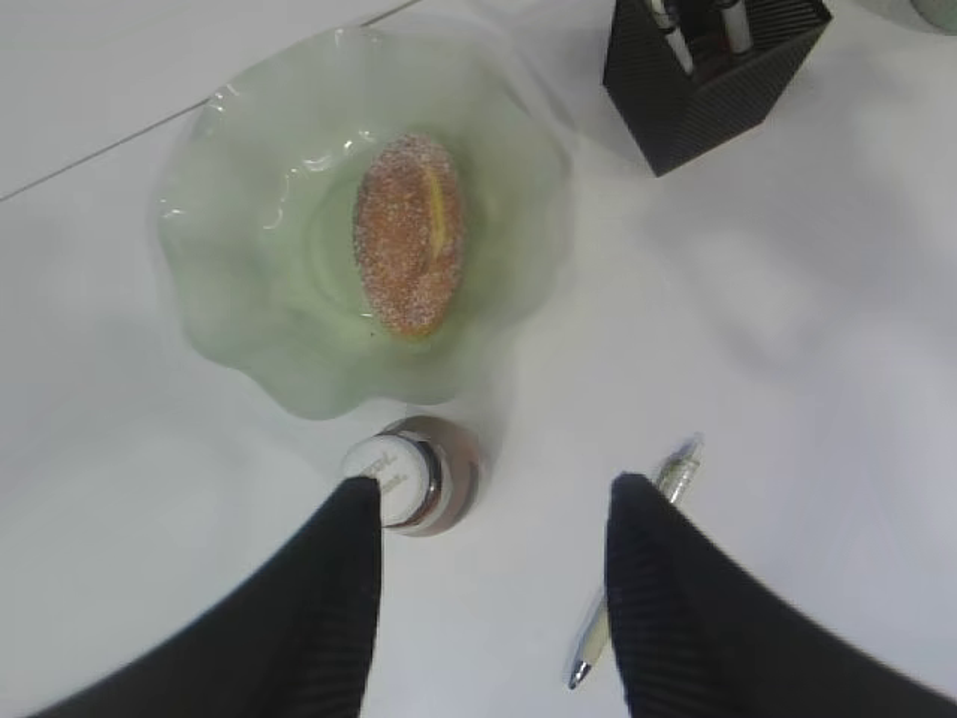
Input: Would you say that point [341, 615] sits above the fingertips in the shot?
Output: no
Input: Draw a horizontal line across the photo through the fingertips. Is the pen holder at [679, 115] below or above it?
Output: above
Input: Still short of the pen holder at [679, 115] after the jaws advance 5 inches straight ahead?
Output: yes
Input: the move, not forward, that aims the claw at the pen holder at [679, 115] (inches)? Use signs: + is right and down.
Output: [3.8, -1.7]
